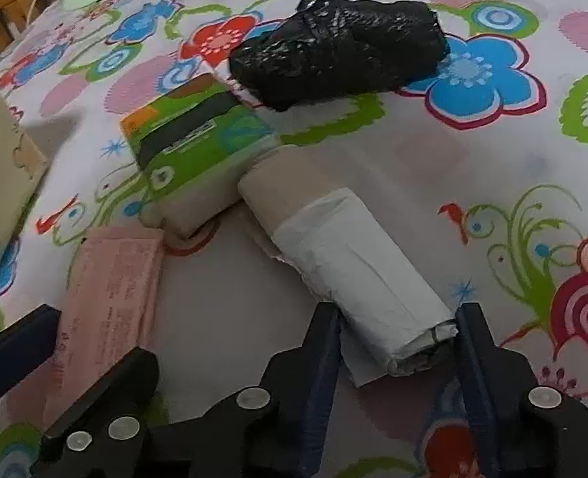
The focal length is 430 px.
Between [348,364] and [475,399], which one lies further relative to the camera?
[348,364]

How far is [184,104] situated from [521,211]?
15.0cm

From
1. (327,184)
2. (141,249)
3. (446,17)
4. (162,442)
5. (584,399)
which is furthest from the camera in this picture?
(446,17)

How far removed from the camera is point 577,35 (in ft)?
0.630

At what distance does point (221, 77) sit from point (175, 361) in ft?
0.538

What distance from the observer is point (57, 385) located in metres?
0.141

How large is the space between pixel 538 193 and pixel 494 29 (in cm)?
12.7

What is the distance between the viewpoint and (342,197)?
0.140m

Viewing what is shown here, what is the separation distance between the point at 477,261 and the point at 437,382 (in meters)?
0.044

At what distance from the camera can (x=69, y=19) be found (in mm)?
436

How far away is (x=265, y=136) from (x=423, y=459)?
0.123 metres

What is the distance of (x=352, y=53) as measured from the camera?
17.9 centimetres

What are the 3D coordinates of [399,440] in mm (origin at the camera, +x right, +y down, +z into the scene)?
(27, 57, 110)

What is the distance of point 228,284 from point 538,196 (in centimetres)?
11.8

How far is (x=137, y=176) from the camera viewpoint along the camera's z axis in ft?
0.678

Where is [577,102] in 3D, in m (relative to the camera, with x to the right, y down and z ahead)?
(0.129, -0.063, 0.162)

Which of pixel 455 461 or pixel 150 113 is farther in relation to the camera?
pixel 150 113

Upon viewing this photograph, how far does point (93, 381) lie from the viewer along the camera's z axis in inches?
5.42

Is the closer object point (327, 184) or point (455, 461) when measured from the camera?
point (455, 461)

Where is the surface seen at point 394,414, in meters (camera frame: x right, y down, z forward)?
(0.027, 0.051, 0.114)

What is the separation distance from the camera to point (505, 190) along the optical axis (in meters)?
0.146

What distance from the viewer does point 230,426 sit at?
0.076m

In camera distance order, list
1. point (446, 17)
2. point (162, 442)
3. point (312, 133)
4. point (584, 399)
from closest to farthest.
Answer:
point (162, 442) < point (584, 399) < point (312, 133) < point (446, 17)
